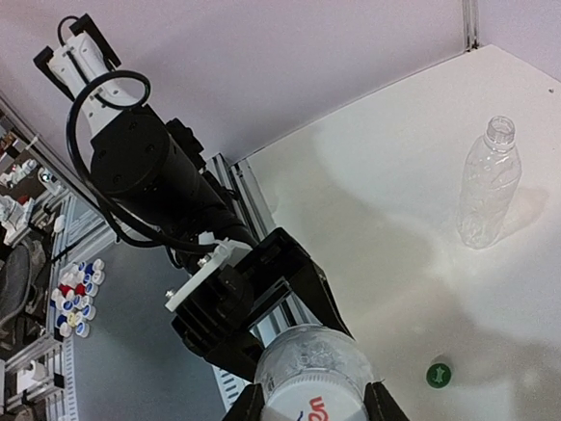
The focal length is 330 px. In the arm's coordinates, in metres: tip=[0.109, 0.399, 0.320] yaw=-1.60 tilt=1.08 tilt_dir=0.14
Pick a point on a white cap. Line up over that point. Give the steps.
White cap: pixel (313, 418)
Where the gripper would land: (313, 399)
Gap right in the image ≈ 0.005 m
Gap up in the image ≈ -0.007 m
Image right, in the arm's axes = (cos(yaw), sin(yaw)) = (cos(-1.60), sin(-1.60)) = (-0.029, -1.000)
Image up, in the arm's axes = (-sin(yaw), cos(yaw)) = (1.000, -0.029)
Move = gap right × image right + gap up × image up = 0.005 × (-0.029, -1.000) + (-0.007) × (1.000, -0.029) = (-0.007, -0.005) m
New position = tip + move = (0.109, 0.399) + (-0.007, -0.005) = (0.102, 0.394) m
Length of the move = √((-0.007)² + (-0.005)²) = 0.009 m
Lined up before the move (within 0.02 m)? 0.009 < 0.02, so yes
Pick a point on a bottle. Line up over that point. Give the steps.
Bottle: pixel (492, 175)
Where the gripper would land: (313, 399)
Gap right in the image ≈ 0.144 m
Gap up in the image ≈ 0.202 m
Image right, in the arm's axes = (cos(yaw), sin(yaw)) = (cos(-1.60), sin(-1.60)) = (-0.029, -1.000)
Image up, in the arm's axes = (-sin(yaw), cos(yaw)) = (1.000, -0.029)
Move = gap right × image right + gap up × image up = 0.144 × (-0.029, -1.000) + 0.202 × (1.000, -0.029) = (0.198, -0.150) m
New position = tip + move = (0.109, 0.399) + (0.198, -0.150) = (0.307, 0.249) m
Length of the move = √(0.198² + (-0.150)²) = 0.248 m
Lined up before the move (within 0.02 m)? 0.248 ≥ 0.02, so no
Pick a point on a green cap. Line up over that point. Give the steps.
Green cap: pixel (440, 373)
Where the gripper would land: (313, 399)
Gap right in the image ≈ 0.059 m
Gap up in the image ≈ 0.049 m
Image right, in the arm's axes = (cos(yaw), sin(yaw)) = (cos(-1.60), sin(-1.60)) = (-0.029, -1.000)
Image up, in the arm's axes = (-sin(yaw), cos(yaw)) = (1.000, -0.029)
Move = gap right × image right + gap up × image up = 0.059 × (-0.029, -1.000) + 0.049 × (1.000, -0.029) = (0.047, -0.060) m
New position = tip + move = (0.109, 0.399) + (0.047, -0.060) = (0.156, 0.339) m
Length of the move = √(0.047² + (-0.060)²) = 0.076 m
Lined up before the move (within 0.02 m)? 0.076 ≥ 0.02, so no
